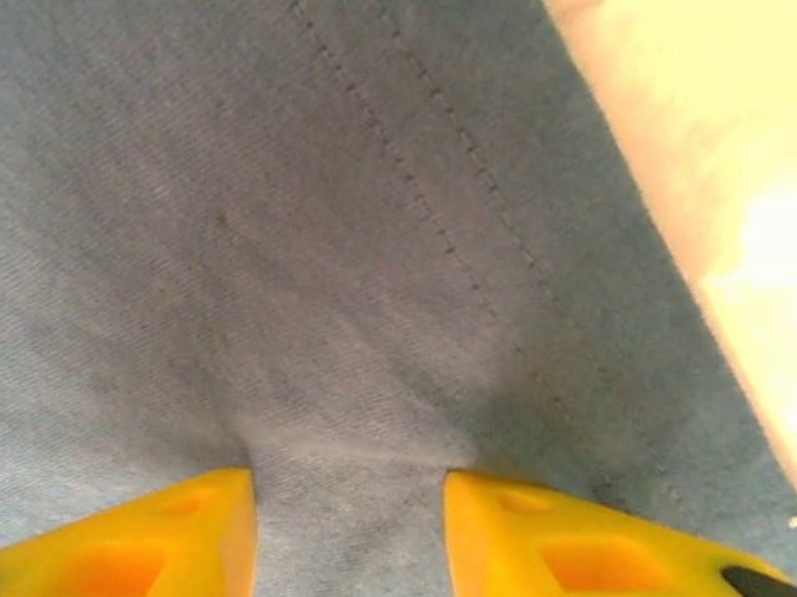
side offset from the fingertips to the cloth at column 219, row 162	0.015 m left
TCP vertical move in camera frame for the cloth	up
